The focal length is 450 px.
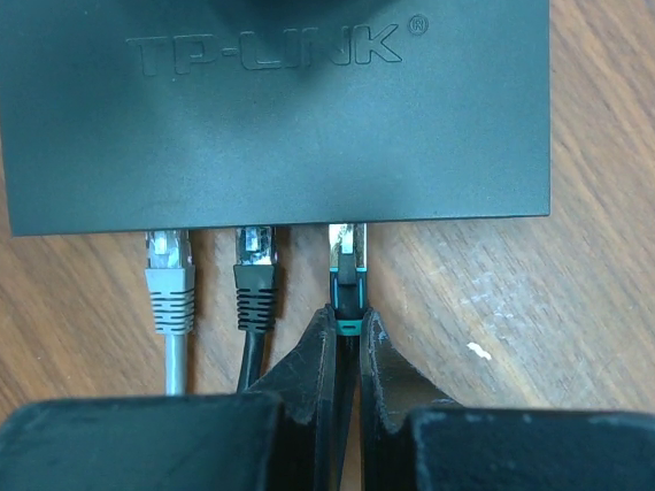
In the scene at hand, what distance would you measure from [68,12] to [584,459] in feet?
0.533

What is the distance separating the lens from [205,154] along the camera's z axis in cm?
13.3

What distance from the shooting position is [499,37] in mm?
124

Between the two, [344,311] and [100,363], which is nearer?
[344,311]

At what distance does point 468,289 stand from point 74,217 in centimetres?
12.4

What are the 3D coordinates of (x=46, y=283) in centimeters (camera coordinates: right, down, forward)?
(-10.0, 1.4, 16.5)

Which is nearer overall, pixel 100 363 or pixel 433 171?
pixel 433 171

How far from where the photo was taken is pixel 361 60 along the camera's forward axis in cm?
12.8

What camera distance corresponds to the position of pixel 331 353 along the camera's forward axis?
109 millimetres

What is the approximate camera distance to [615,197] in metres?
0.144

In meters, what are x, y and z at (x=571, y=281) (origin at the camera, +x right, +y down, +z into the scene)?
(0.082, 0.012, 0.146)

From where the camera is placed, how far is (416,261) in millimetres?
151

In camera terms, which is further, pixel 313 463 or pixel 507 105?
pixel 507 105

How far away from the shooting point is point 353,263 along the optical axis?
0.136m

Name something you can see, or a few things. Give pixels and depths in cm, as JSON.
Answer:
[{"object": "teal-banded plug", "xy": [347, 273], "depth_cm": 13.6}, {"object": "black plug", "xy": [255, 282], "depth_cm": 14.4}, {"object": "grey plug", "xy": [168, 282], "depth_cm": 14.6}]

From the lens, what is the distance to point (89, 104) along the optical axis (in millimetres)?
136

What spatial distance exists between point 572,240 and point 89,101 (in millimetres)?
156

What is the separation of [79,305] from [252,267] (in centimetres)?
6.9
